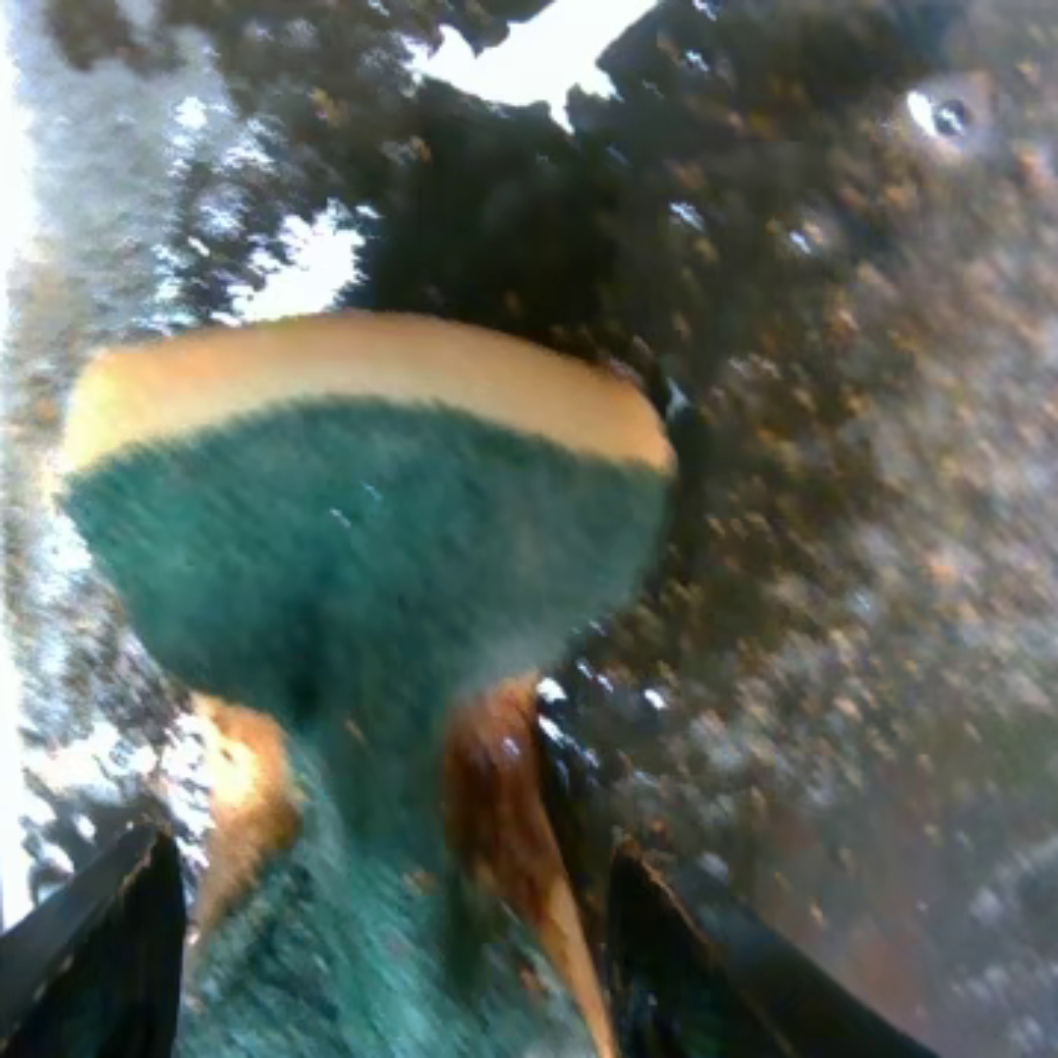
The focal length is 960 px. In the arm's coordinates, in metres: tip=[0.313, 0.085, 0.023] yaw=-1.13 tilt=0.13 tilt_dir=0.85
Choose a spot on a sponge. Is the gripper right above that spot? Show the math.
Sponge: pixel (358, 517)
Going straight down, the gripper lands at: (387, 877)
Offset right in the image ~ -0.003 m
Offset up in the image ~ 0.039 m
Image right, in the arm's axes = (cos(yaw), sin(yaw)) = (cos(-1.13), sin(-1.13)) = (0.427, -0.904)
Image up, in the arm's axes = (-sin(yaw), cos(yaw)) = (0.904, 0.427)
Move = offset right * image right + offset up * image up = -0.003 * (0.427, -0.904) + 0.039 * (0.904, 0.427) = (0.034, 0.019) m
Target = tip + move = (0.313, 0.085) + (0.034, 0.019) = (0.347, 0.104) m
Distance to move = sqrt(0.034**2 + 0.019**2) = 0.039 m
Lined up (within 0.02 m)? 0.039 >= 0.02, so no
